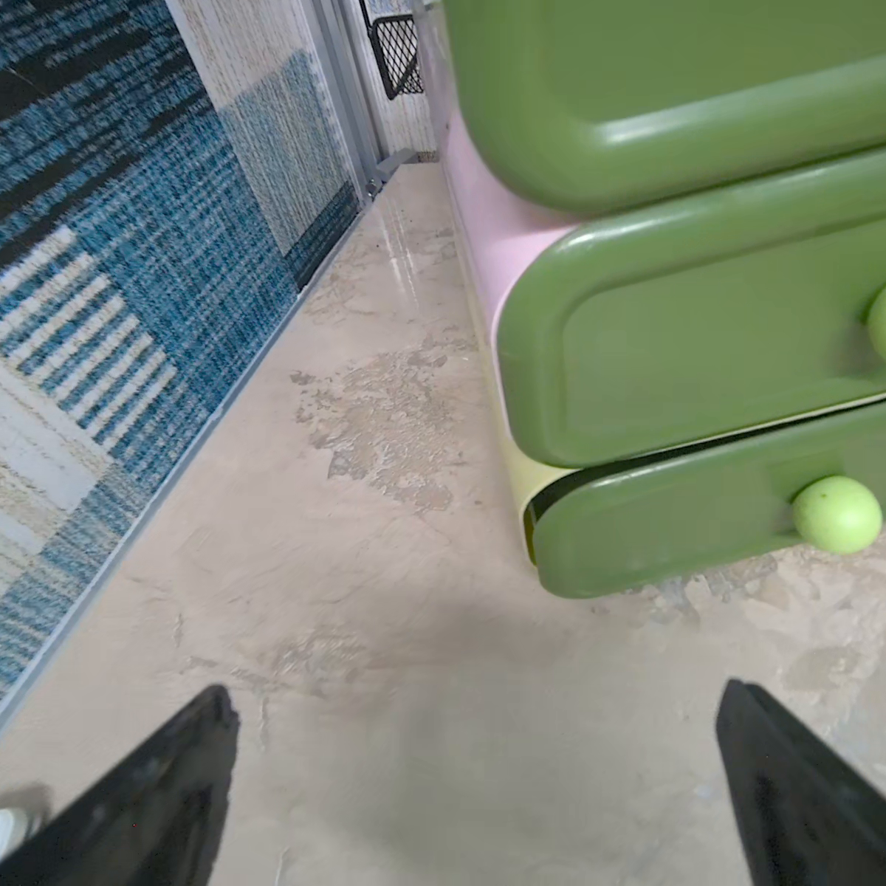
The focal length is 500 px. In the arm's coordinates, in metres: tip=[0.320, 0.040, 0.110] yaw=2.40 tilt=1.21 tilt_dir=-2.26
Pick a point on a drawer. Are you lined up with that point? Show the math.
Drawer: pixel (653, 518)
Spot straight below the gripper: (525, 794)
Gap right in the image ≈ 0.049 m
Gap up in the image ≈ 0.060 m
Image right, in the arm's axes = (cos(yaw), sin(yaw)) = (cos(2.40), sin(2.40)) = (-0.737, 0.675)
Image up, in the arm's axes = (-sin(yaw), cos(yaw)) = (-0.675, -0.737)
Move = gap right × image right + gap up × image up = 0.049 × (-0.737, 0.675) + 0.060 × (-0.675, -0.737) = (-0.077, -0.011) m
Goal = tip + move = (0.320, 0.040) + (-0.077, -0.011) = (0.243, 0.029) m
Length of the move = √((-0.077)² + (-0.011)²) = 0.078 m
Lined up (within 0.02 m)? 0.078 ≥ 0.02, so no
